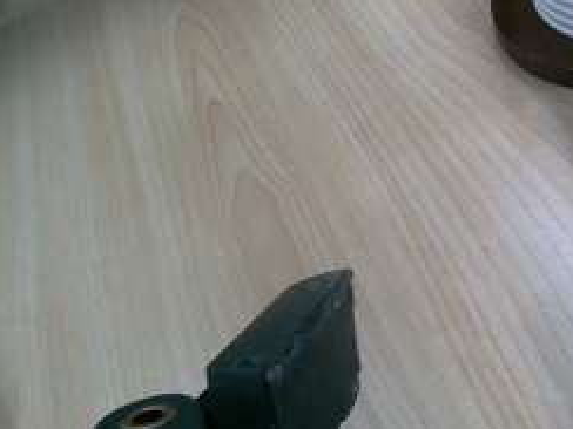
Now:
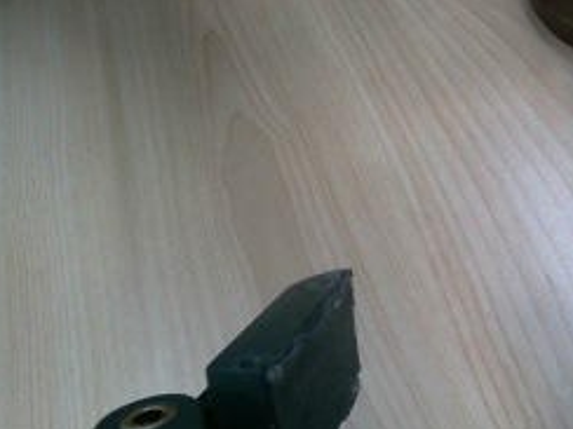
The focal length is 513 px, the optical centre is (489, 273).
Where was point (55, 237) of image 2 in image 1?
[87, 301]
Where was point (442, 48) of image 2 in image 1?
[423, 92]
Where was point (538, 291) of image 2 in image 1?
[527, 307]
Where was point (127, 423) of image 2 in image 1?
on the gripper
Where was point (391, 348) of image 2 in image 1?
[395, 372]
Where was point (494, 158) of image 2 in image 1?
[477, 188]
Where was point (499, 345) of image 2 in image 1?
[494, 361]
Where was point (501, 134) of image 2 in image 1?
[482, 166]
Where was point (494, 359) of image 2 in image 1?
[490, 374]
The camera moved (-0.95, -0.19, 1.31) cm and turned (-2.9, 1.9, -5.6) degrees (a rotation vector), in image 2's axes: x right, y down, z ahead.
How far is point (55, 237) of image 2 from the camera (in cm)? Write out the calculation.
In image 1: (87, 301)
Lens distortion: too large to triangulate
Depth by eye ≈ 19.9 cm
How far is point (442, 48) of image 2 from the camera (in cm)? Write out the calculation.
In image 1: (423, 92)
Lens distortion: small
With the camera's turn undone = (423, 92) rotated by (2.9, -1.9, 5.6) degrees = (424, 55)
Shift in x = 424 − 442 = -18 px
Pixels from centre = 424 − 489 = -65 px
Depth = (focal length × move right − pixels from centre × move ahead) ÷ shift = (513 × (-0.95) − (-65) × 1.31) ÷ (-18) = (-487.35 − (-85.15)) ÷ (-18) = -402.2 ÷ (-18) = 22.3 cm
